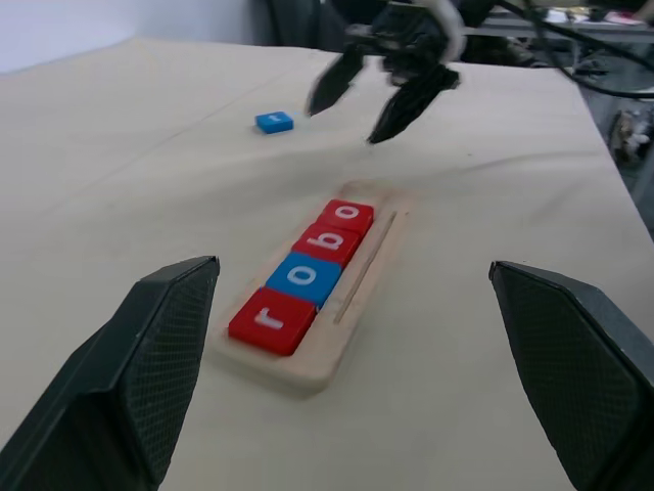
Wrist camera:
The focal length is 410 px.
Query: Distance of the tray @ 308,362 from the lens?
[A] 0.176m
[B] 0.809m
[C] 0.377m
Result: A
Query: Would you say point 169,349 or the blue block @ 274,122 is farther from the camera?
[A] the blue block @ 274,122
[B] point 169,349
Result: A
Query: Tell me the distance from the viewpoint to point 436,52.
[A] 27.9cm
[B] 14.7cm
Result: A
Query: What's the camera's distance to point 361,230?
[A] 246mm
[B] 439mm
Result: A
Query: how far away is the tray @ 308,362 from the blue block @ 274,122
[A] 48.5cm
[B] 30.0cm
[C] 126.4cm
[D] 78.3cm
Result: B
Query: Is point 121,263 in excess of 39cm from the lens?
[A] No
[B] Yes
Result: A
